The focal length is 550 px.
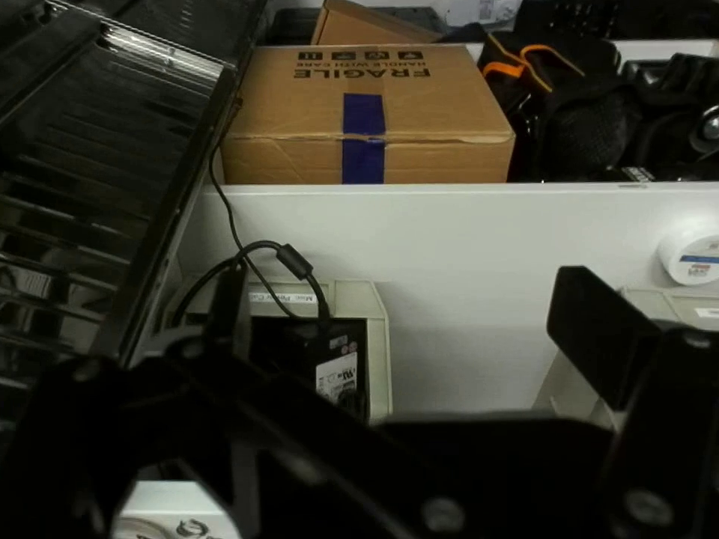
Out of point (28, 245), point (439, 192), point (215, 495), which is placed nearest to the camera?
point (215, 495)

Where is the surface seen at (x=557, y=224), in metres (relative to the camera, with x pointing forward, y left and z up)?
(0.548, -0.190, 0.044)

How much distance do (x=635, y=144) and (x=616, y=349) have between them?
0.66 metres

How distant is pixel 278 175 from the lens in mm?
587

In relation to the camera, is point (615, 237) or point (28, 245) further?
point (615, 237)

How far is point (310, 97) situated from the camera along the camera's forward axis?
63.2 centimetres

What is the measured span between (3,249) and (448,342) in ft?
1.52

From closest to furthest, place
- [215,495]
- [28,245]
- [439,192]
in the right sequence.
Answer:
1. [215,495]
2. [28,245]
3. [439,192]

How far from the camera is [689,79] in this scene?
70.8cm

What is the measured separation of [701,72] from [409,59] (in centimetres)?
35.3

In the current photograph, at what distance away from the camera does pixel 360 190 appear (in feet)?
1.73

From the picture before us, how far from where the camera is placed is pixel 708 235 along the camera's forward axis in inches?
21.23

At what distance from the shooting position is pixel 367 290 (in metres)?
0.58

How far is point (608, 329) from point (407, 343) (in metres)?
0.52

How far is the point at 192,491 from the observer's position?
0.29m

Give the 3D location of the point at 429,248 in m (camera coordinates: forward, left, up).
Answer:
(0.566, -0.070, 0.021)

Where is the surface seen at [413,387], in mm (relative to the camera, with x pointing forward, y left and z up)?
(691, -66, -147)

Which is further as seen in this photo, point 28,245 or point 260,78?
point 260,78

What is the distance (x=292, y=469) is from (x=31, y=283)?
0.32m

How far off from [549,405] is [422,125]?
37.8cm

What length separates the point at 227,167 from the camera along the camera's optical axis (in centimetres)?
57.7

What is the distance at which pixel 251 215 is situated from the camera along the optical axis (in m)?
0.54

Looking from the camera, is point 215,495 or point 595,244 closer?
point 215,495
